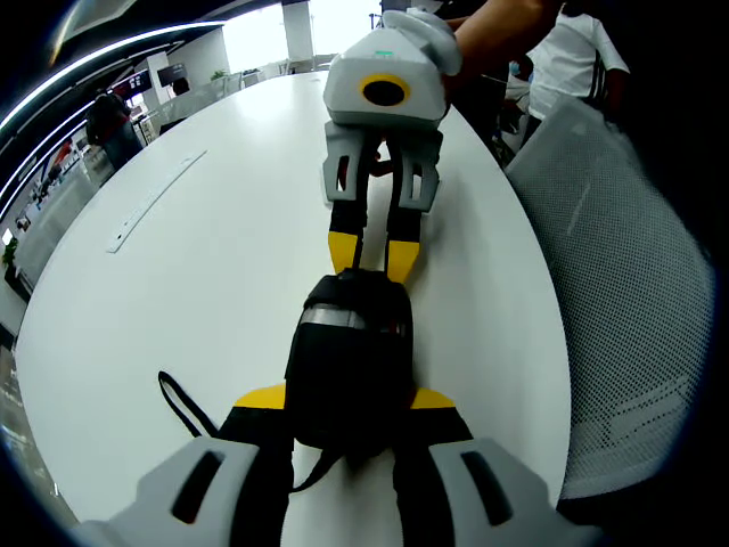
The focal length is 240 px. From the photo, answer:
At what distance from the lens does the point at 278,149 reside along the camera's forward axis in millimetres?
351

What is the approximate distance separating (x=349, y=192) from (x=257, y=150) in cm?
30.5

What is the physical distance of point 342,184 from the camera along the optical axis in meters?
0.166

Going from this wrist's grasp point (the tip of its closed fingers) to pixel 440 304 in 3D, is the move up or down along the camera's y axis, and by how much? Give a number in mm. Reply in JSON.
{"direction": "up", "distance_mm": 36}

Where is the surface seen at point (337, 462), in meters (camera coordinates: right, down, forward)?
(-0.010, 0.113, 0.115)

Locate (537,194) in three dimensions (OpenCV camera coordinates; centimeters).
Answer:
(26.0, -11.6, 25.3)

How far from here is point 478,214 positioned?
0.240 m

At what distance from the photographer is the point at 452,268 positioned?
19.8 cm

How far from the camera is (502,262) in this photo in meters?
0.200

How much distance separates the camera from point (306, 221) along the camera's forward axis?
236 mm

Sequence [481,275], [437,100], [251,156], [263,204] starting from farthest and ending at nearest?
[251,156] → [263,204] → [481,275] → [437,100]

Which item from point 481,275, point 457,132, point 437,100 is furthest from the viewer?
point 457,132

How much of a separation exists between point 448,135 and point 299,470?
0.528m

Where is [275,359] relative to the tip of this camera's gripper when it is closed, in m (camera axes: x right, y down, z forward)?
(-0.058, 0.000, 0.040)

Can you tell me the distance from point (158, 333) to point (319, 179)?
9.89 inches

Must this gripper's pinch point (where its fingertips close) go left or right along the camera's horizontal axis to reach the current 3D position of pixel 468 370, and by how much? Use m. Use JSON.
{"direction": "right", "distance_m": 0.077}

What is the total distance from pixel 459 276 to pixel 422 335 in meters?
0.066

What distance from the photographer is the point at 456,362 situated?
0.493 ft

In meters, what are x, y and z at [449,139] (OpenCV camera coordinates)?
(0.178, -0.253, 0.370)

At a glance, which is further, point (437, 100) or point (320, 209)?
point (320, 209)

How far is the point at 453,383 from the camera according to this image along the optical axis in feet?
0.465

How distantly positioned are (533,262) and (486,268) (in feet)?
0.215

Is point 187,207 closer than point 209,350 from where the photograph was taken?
No

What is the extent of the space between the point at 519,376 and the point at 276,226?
10.22 inches

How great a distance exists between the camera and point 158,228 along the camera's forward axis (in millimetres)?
252

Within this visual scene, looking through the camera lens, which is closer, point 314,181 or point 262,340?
point 262,340

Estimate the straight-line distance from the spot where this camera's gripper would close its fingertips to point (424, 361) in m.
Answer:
0.058
